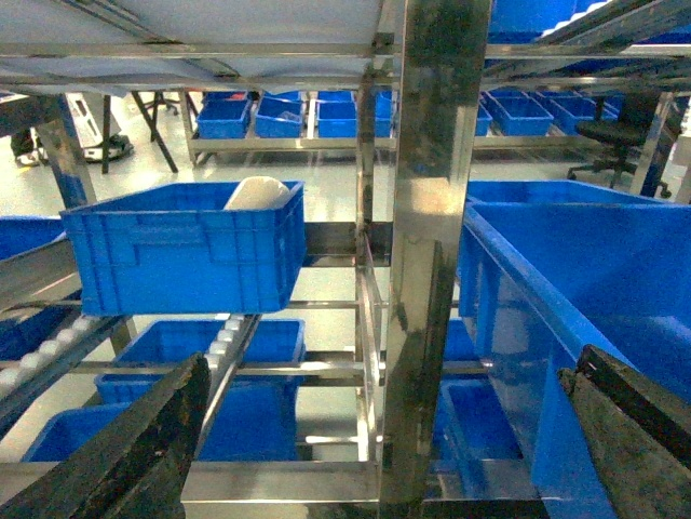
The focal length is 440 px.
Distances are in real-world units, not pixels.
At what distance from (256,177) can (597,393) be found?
920mm

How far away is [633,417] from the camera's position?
82mm

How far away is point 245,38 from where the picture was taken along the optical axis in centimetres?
40.9

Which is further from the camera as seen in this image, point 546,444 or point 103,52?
point 103,52

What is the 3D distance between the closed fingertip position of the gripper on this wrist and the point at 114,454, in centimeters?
5.7

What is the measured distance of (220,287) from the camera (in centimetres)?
64.6

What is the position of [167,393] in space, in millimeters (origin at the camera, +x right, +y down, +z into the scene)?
(-36, 23, 81)

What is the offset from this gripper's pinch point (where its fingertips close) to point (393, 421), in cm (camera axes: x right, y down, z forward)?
(1.7, 8.6, 21.3)

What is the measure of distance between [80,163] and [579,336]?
1074 millimetres

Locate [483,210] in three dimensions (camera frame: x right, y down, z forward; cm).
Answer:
(17.5, -8.3, 61.4)

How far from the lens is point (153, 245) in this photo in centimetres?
62.2

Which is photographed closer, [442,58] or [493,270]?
[442,58]

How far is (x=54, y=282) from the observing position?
0.886 m

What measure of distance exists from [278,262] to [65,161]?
2.108 ft

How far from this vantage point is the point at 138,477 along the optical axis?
7.1 centimetres

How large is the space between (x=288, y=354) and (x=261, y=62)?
832mm

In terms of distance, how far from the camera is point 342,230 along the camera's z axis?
3.443ft

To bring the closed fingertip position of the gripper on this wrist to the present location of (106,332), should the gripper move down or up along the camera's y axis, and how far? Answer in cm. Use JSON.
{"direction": "down", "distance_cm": 7.7}

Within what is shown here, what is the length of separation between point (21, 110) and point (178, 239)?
1.800 feet

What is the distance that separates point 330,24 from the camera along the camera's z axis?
365mm

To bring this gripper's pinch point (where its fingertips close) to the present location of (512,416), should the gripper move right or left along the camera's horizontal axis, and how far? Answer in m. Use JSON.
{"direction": "right", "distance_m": 0.146}

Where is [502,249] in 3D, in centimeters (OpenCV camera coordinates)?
(14.0, -2.0, 42.5)

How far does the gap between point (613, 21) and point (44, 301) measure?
990 millimetres

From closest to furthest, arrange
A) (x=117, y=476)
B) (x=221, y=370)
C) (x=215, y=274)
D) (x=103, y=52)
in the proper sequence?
(x=117, y=476), (x=103, y=52), (x=221, y=370), (x=215, y=274)

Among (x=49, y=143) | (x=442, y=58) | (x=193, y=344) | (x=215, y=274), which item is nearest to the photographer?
(x=442, y=58)

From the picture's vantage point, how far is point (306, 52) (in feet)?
1.460

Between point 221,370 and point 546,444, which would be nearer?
point 546,444
